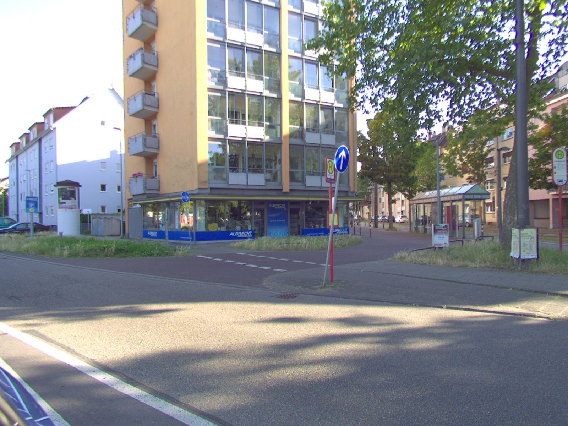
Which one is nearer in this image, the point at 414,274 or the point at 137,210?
the point at 414,274

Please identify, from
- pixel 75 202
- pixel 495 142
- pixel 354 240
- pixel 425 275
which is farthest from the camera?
pixel 495 142

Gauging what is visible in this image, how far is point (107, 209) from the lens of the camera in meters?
46.8

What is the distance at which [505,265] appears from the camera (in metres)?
10.6

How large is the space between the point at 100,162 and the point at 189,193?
31016 millimetres

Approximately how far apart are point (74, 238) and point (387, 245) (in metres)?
18.0

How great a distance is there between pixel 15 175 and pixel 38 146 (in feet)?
61.5

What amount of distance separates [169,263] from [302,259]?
16.2 ft

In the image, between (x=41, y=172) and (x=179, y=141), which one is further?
(x=41, y=172)

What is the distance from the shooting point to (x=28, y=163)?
55.3 metres

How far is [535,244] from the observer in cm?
1006

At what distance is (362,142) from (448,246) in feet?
66.7

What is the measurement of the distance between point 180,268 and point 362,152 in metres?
23.9

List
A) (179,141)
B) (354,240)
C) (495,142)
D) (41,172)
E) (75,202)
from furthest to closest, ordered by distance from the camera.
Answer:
(41,172), (495,142), (75,202), (179,141), (354,240)

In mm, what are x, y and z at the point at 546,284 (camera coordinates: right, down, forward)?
(5882, 1555, 7758)

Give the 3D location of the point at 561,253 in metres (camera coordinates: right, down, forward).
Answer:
(9.31, 1.33, 11.62)

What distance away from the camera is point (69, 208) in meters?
25.0

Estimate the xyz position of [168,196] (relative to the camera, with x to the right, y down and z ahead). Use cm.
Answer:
(-757, -103, 2349)

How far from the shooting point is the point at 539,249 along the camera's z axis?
399 inches

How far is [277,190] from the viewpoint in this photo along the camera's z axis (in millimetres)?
22027

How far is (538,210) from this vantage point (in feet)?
123

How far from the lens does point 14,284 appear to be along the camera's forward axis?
9.07 meters
